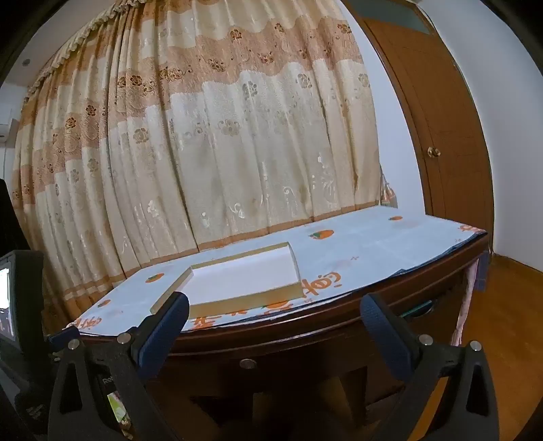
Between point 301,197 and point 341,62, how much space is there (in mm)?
663

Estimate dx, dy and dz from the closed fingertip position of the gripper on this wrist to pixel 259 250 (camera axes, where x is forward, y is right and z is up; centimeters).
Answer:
(45.7, -4.0, -1.1)

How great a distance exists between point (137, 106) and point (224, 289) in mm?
910

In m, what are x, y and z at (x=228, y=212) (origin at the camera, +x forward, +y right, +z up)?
(0.834, -0.182, 0.086)

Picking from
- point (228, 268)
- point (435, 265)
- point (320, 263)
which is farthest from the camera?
point (228, 268)

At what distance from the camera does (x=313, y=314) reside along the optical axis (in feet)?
0.970

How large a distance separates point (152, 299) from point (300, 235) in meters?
0.512

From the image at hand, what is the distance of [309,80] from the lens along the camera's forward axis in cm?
69.2

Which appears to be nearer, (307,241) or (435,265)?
(435,265)

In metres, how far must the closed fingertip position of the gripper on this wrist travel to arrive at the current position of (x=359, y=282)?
0.241

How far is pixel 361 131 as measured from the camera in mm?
745

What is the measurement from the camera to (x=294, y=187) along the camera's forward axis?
2.705 feet

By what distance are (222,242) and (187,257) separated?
16.7cm

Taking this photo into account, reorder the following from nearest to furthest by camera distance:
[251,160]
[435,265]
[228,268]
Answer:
[435,265], [228,268], [251,160]

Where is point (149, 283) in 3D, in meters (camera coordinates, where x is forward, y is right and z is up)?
(0.613, -0.426, -0.171)

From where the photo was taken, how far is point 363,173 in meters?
0.802

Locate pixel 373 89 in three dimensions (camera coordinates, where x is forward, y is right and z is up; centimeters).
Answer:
(76.2, 49.1, 71.4)

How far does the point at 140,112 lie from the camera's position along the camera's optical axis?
69.1 cm

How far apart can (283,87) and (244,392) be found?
1.019 meters

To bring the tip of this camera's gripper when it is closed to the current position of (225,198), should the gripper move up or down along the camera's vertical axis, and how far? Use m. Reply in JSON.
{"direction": "up", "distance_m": 0.179}

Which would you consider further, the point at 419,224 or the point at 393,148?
the point at 393,148

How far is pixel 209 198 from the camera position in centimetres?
82.1

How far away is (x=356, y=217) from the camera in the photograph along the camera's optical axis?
75.5 cm

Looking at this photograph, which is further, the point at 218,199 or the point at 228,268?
the point at 218,199

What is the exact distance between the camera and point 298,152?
31.15 inches

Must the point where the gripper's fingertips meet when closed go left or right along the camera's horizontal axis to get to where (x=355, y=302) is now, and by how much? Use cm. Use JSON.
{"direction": "right", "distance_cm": 12.6}

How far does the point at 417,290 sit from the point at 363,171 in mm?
626
